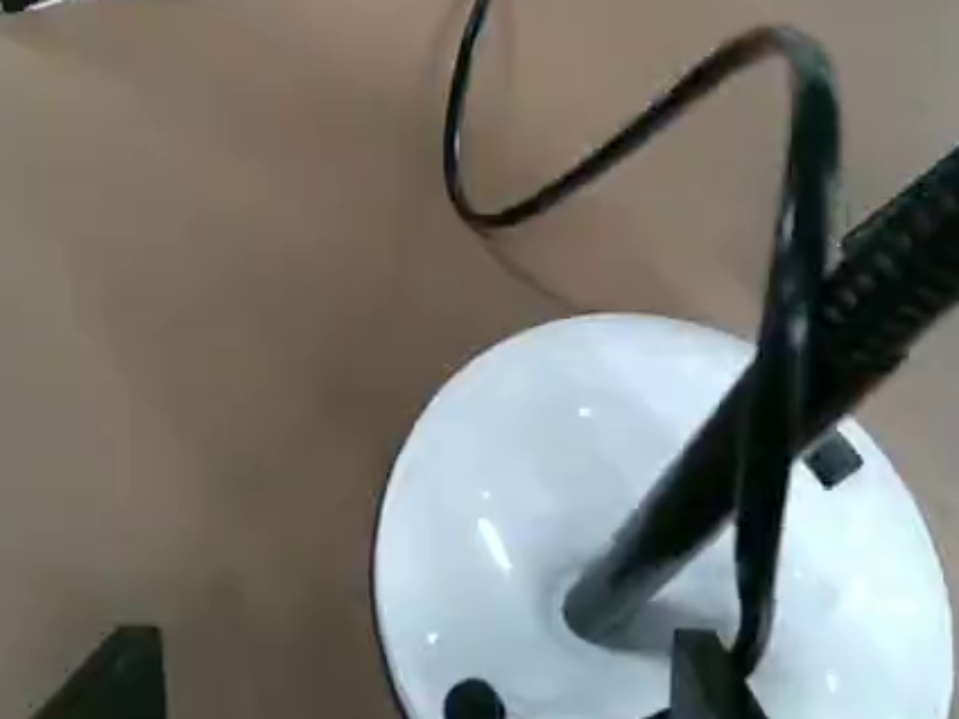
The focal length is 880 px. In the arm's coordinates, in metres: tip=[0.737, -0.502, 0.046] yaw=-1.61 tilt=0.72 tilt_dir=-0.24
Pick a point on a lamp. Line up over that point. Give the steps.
Lamp: pixel (659, 584)
Going straight down, the gripper lands at: (402, 689)
Offset right in the picture ≈ 0.043 m
Offset up in the picture ≈ 0.011 m
Picture right, in the arm's axes = (cos(yaw), sin(yaw)) = (cos(-1.61), sin(-1.61)) = (-0.039, -0.999)
Picture up, in the arm's axes = (-sin(yaw), cos(yaw)) = (0.999, -0.039)
Move = offset right × picture right + offset up × picture up = 0.043 × (-0.039, -0.999) + 0.011 × (0.999, -0.039) = (0.009, -0.043) m
Target = tip + move = (0.737, -0.502) + (0.009, -0.043) = (0.746, -0.545) m
Distance to move = √(0.009² + (-0.043)²) = 0.044 m
Lined up before moving (within 0.02 m)? 0.044 ≥ 0.02, so no
